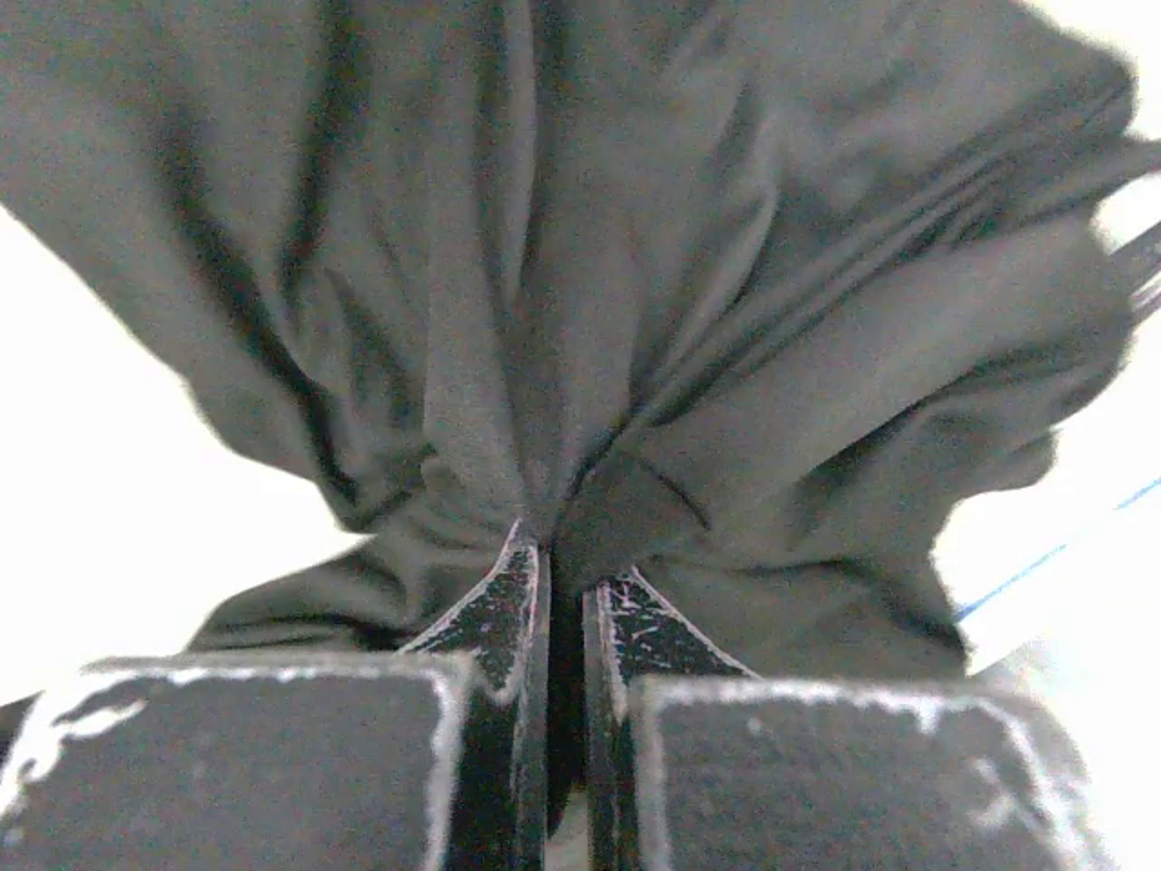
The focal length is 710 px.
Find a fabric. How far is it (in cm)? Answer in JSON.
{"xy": [708, 289], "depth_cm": 18.5}
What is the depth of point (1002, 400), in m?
0.213
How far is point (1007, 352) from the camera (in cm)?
21.0
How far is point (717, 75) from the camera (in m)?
0.184
